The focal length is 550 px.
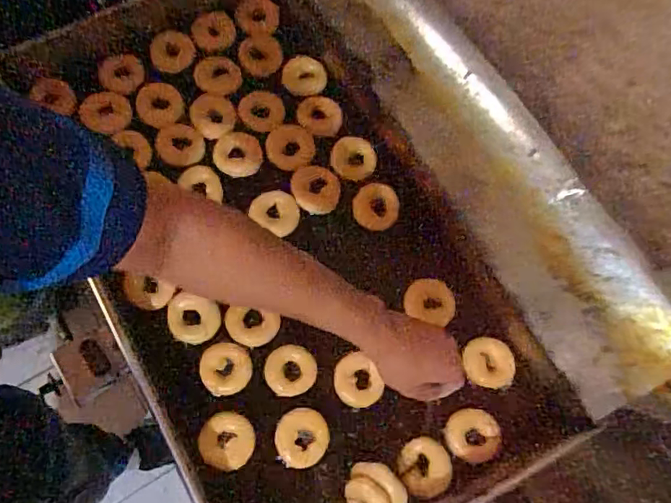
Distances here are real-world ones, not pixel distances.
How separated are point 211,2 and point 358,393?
66.0 centimetres

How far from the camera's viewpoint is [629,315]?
2.373 feet

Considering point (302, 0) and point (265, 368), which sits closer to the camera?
point (265, 368)

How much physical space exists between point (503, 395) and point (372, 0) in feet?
1.931

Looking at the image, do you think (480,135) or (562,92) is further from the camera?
(480,135)

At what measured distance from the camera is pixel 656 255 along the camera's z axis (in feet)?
2.286

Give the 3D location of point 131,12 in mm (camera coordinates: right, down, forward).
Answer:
(-329, -384, 848)

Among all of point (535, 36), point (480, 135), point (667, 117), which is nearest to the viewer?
point (667, 117)

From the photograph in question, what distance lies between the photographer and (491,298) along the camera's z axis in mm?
785

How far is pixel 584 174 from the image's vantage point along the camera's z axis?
722 mm

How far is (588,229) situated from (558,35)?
0.238m

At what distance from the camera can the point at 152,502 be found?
1401 mm

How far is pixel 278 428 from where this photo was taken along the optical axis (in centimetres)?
72.4

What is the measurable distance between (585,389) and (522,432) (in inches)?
3.79

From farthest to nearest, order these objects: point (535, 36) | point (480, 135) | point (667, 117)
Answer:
point (480, 135), point (535, 36), point (667, 117)

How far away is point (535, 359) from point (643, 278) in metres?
0.159

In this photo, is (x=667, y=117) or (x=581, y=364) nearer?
(x=667, y=117)

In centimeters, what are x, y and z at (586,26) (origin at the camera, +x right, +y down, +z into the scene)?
(26.3, -24.2, 63.4)

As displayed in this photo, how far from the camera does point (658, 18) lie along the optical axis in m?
0.560

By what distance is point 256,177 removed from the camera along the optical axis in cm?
84.7

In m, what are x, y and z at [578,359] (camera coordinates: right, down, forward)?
(0.299, 0.135, 0.736)

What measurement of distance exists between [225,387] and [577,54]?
580 mm

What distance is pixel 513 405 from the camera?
76.8 centimetres
